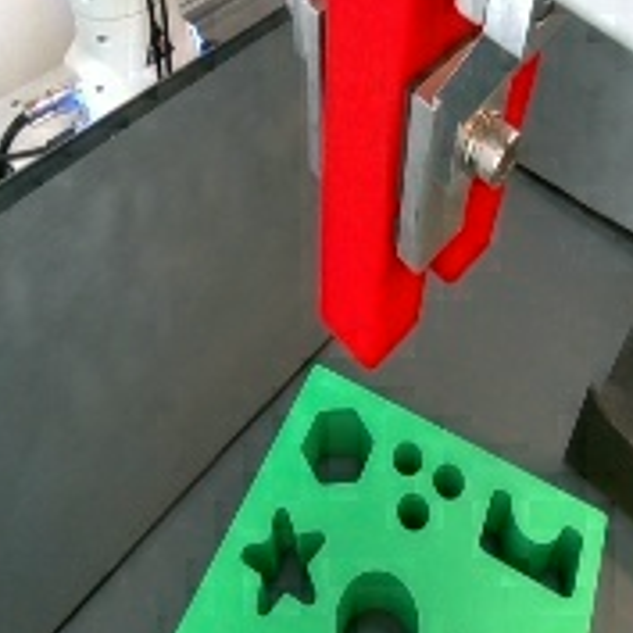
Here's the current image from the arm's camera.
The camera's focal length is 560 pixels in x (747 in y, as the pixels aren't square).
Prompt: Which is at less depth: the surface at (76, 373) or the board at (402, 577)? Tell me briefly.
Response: Closer: the board at (402, 577)

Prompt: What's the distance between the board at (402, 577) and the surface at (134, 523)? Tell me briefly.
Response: About 0.210 m, straight-line.

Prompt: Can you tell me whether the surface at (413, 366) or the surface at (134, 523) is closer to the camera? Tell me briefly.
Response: The surface at (134, 523) is the nearer one.

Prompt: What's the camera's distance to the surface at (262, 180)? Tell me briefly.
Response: The surface at (262, 180) sits about 0.500 m away.

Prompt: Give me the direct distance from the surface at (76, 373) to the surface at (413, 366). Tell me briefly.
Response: Around 0.280 m.

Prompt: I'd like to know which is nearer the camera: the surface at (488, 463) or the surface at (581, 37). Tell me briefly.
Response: I'd say the surface at (488, 463).

